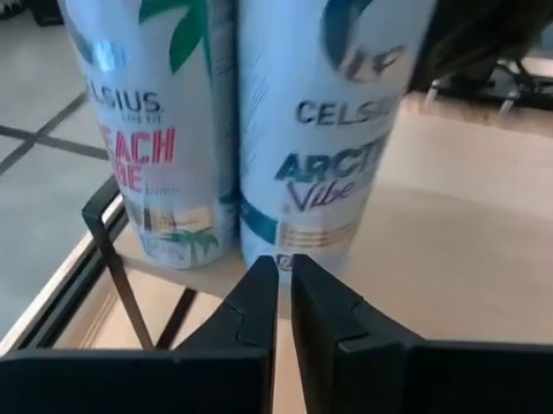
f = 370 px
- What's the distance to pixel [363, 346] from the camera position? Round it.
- 6 cm
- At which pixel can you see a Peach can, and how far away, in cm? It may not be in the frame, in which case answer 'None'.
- [152, 115], 12 cm
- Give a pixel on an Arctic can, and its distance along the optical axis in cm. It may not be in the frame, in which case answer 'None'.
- [330, 115], 10 cm
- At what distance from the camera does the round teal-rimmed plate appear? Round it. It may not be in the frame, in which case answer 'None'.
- None
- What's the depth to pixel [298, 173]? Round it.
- 12 cm
